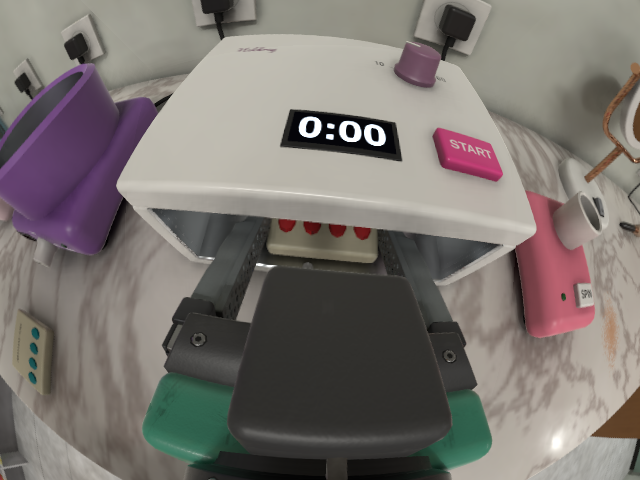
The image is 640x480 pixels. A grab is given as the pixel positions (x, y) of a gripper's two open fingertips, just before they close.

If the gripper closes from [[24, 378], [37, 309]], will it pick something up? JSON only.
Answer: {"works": true}

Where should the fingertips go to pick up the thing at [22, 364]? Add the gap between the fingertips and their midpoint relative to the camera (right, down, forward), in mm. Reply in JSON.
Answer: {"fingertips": [[45, 316], [48, 400]], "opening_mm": 87, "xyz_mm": [-269, 116, 112]}

